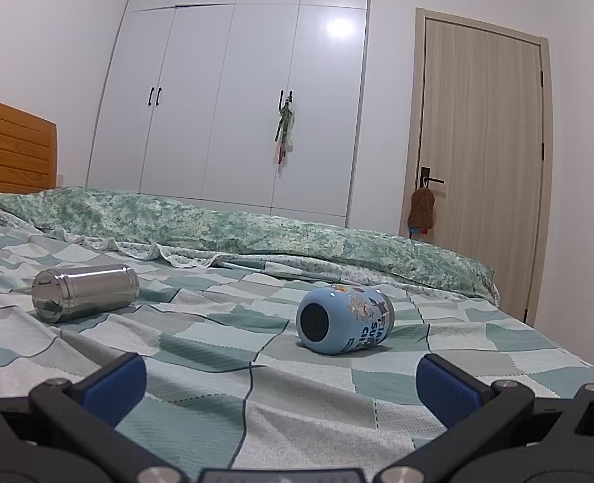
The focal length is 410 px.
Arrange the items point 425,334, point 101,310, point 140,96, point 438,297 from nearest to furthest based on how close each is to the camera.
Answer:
point 101,310 < point 425,334 < point 438,297 < point 140,96

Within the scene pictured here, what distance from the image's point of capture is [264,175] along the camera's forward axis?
2.381m

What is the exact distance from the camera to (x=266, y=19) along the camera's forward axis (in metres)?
2.387

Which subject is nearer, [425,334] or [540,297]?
[425,334]

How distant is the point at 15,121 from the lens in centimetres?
170.2

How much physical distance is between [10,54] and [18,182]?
2.249 feet

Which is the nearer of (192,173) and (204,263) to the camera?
(204,263)

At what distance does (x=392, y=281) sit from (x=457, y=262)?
0.262 metres

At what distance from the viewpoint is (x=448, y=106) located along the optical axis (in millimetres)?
2264

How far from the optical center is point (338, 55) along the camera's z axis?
233.5cm

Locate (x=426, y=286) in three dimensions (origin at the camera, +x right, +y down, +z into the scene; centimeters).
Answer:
(35.3, 11.9, 109.2)

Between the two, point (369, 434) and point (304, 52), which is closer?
point (369, 434)

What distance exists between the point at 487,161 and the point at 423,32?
89.7 cm

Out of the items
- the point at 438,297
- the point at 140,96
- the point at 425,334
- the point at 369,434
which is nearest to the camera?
the point at 369,434

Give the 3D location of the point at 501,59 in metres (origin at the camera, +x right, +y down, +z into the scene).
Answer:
(1.302, -1.160, 2.223)

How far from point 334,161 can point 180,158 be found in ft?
3.068

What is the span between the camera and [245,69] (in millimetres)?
2399

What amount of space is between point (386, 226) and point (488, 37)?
1.437 m

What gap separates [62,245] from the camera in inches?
39.84

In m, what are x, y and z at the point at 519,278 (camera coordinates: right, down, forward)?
(1.323, 0.209, 2.211)

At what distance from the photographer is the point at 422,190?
2.246 m

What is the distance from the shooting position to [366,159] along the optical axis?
231.6cm

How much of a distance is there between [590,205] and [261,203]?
1.843 meters
